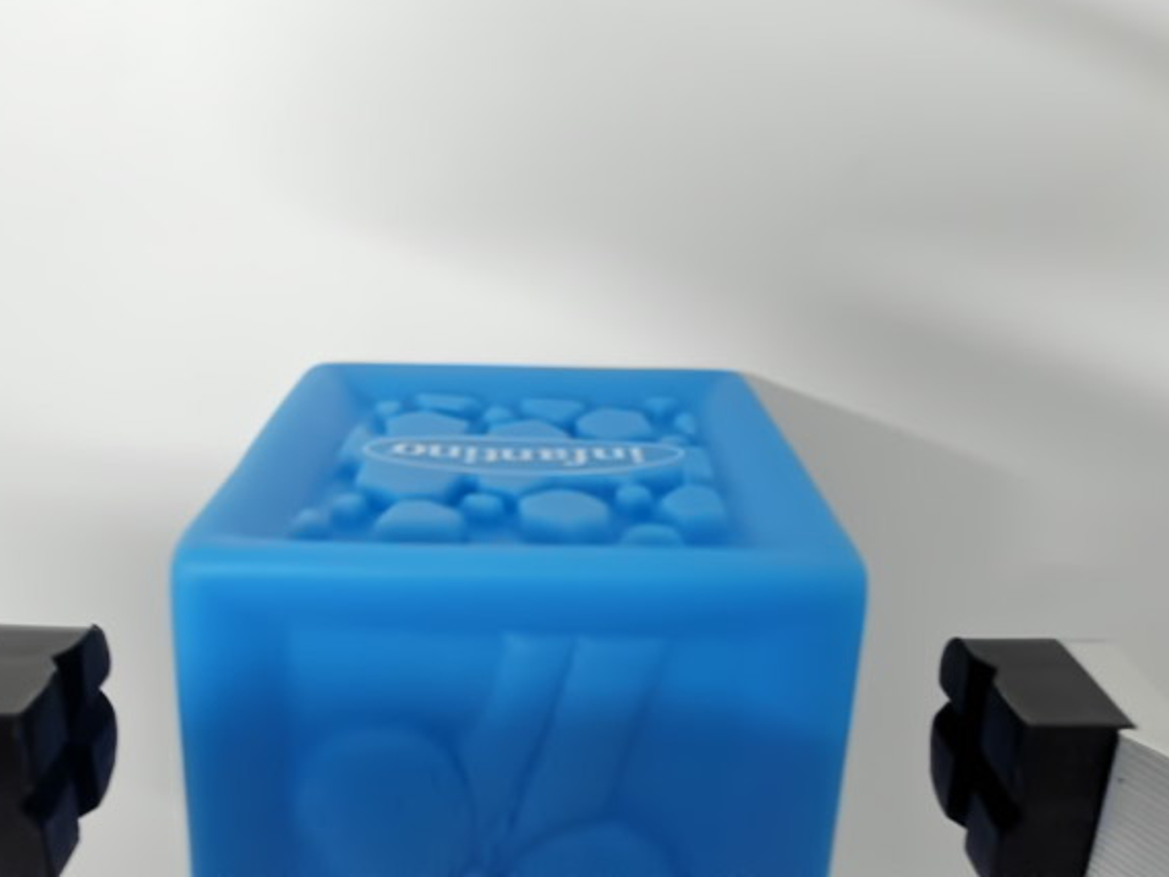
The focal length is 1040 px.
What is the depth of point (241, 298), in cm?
12.3
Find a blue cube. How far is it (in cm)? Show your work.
Location: (518, 621)
Endpoints: (175, 621), (861, 621)
Span in the image = 861 - 175 = 686 px
Physical span ≈ 5.2 cm
Depth = focal length · physical span / span in the image = 1040 · 5.2 / 686 = 7.9 cm
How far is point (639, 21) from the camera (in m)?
0.114
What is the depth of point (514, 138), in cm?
11.8
